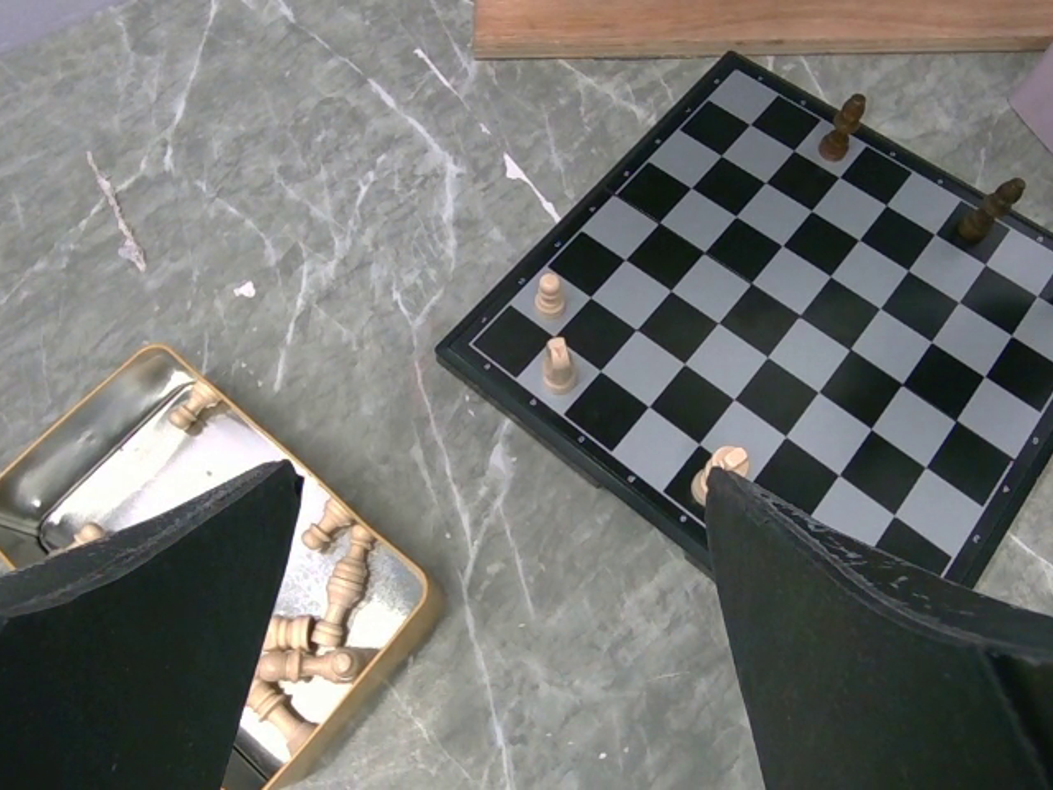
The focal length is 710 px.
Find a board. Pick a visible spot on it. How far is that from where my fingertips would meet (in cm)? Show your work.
Where the fingertips would meet: at (498, 483), depth ~ 14.9 cm
Board: at (793, 328), depth ~ 38.3 cm
Forward = object depth - fingertip depth = 38.3 - 14.9 = 23.4 cm
Right of the fingertips ~ 15.0 cm
Down from the fingertips ~ -5.6 cm
Straight-line distance = sqrt(forward**2 + right**2 + down**2) = sqrt(23.4**2 + 15.0**2 + (-5.6)**2) = 28.4 cm
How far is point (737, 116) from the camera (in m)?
0.44
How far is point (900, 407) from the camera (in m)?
0.37
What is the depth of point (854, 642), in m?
0.08
